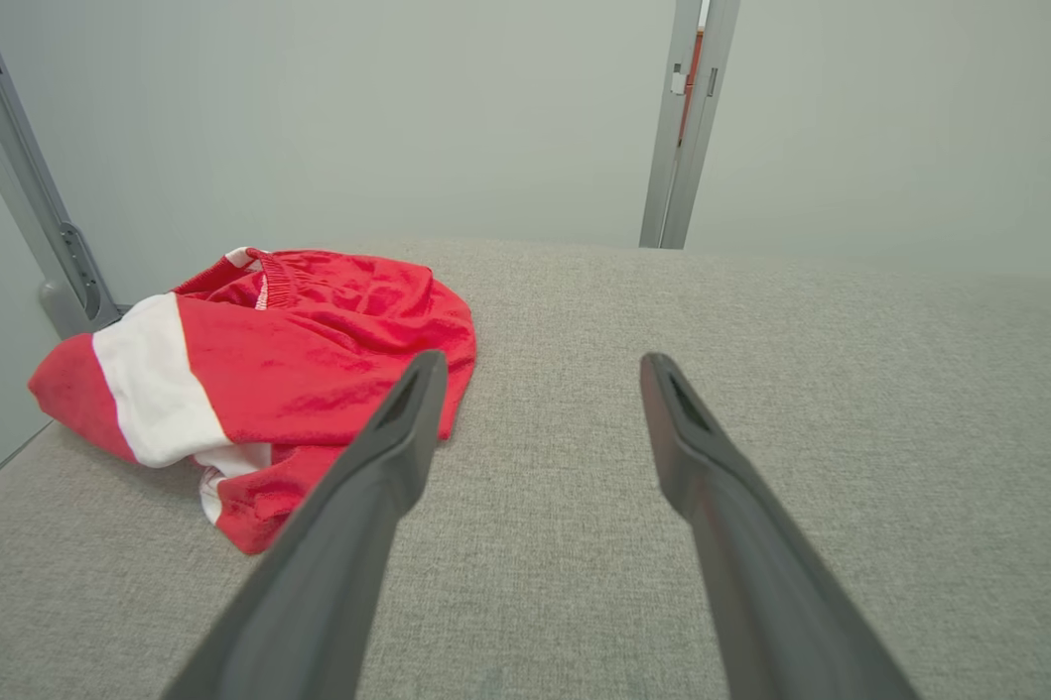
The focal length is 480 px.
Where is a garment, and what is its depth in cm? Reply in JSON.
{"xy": [238, 378], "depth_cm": 21.3}
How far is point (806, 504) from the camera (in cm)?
21.4
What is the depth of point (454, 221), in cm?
77.7
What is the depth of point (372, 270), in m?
0.365
